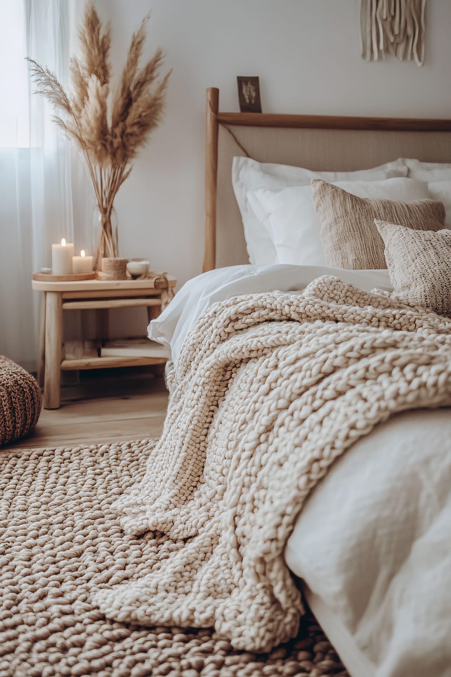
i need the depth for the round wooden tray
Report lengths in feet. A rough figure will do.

Roughly 11ft

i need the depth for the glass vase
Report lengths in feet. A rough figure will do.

Roughly 12ft

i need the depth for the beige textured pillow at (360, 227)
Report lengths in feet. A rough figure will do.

Roughly 10ft

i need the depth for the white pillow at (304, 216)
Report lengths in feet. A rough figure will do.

Roughly 11ft

